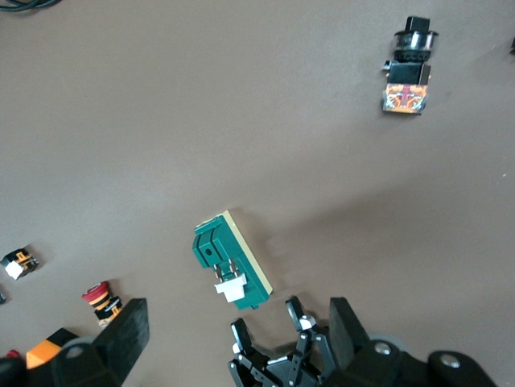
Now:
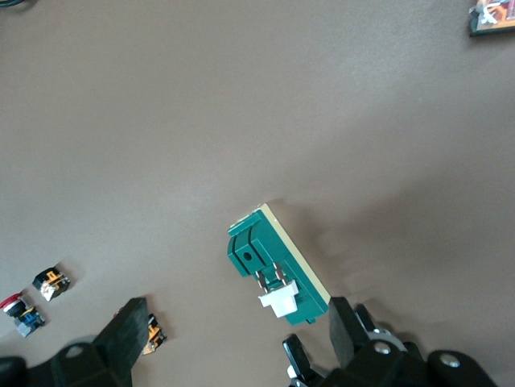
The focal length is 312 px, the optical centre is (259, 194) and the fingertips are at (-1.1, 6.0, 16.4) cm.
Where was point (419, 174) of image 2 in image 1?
[345, 198]
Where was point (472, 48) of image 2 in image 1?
[383, 118]
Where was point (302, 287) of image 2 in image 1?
[250, 279]
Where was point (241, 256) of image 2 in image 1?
[203, 251]
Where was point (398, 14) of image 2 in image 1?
[337, 84]
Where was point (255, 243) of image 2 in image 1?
[216, 242]
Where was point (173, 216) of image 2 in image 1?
[147, 213]
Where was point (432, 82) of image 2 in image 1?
[356, 136]
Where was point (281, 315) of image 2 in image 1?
[231, 301]
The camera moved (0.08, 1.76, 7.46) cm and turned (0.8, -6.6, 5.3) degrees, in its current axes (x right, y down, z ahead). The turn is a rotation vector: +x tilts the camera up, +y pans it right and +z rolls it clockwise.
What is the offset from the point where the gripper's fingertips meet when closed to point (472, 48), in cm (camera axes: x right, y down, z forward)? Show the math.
Match in image 1: (383, 118)
Lens distortion: small
Without the rotation = (383, 118) rotated by (-0.8, 6.6, -5.3) degrees = (418, 105)
Parallax in y = 105 - 48 = 57 px
Pixels from centre = 105 - 194 = -89 px
Depth = (focal length * move down - pixels from centre * move ahead) / parallax = (312 * 1.76 - (-89) * 7.46) / 57 = (549.12 - (-663.94)) / 57 = 1213.06 / 57 = 21.3 cm
Right of the camera: about 14.8 cm
Down from the camera: about -10.0 cm
From the fingertips = (right, down, depth) - fingertips = (14.8, -10.0, 21.3) - (-1.1, 6.0, 16.4) = (15.9, -16.0, 4.9) cm
Between the fingers? no
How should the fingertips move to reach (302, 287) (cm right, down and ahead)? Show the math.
Match in image 1: (250, 279)
Lens distortion: small
Without the rotation = (250, 279) rotated by (-0.8, 6.6, -5.3) degrees = (294, 283)
Parallax in x = 294 - 302 = -8 px, too small to triangulate
Depth by eye: about 29.4 cm
Right of the camera = (x - centre x) * depth / focal length = (302 - 259) * 29.4 / 312 = 4.1 cm
Down from the camera = (y - centre y) * depth / focal length = (287 - 194) * 29.4 / 312 = 8.8 cm
From the fingertips = (right, down, depth) - fingertips = (4.1, 8.8, 29.4) - (-1.1, 6.0, 16.4) = (5.2, 2.8, 13.0) cm
Between the fingers? no
